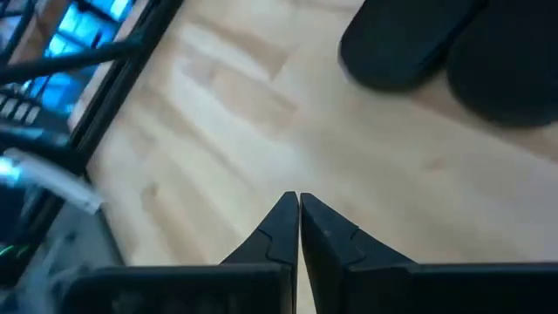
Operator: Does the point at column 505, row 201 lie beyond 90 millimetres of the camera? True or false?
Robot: True.
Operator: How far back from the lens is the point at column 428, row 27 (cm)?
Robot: About 19.5 centimetres.
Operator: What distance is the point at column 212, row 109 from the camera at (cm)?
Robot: About 35.4 centimetres.
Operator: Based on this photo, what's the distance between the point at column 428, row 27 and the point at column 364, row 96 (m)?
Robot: About 0.067 metres.
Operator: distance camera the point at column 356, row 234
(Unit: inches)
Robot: About 2.9 inches.
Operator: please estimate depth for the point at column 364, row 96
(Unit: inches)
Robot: About 9.5 inches.
